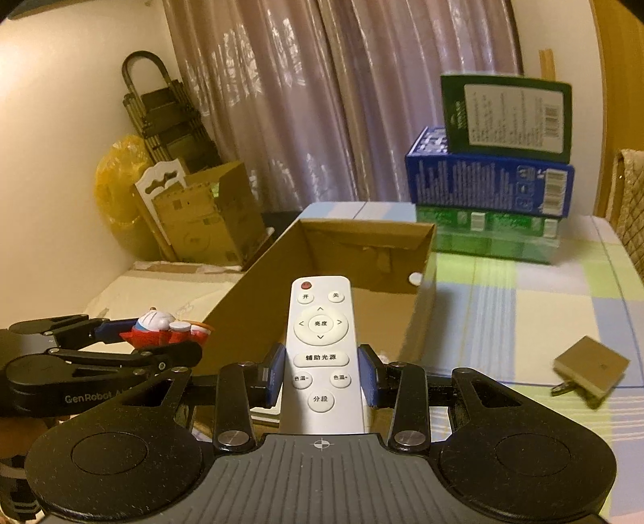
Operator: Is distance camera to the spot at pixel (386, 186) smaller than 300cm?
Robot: Yes.
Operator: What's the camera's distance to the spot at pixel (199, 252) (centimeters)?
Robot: 129.7cm.
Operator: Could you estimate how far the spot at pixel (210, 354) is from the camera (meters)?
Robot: 0.326m.
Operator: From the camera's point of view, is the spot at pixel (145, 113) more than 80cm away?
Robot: Yes.
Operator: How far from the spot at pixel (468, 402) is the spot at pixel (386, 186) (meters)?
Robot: 1.593m.
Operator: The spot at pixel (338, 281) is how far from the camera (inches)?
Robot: 6.9in.
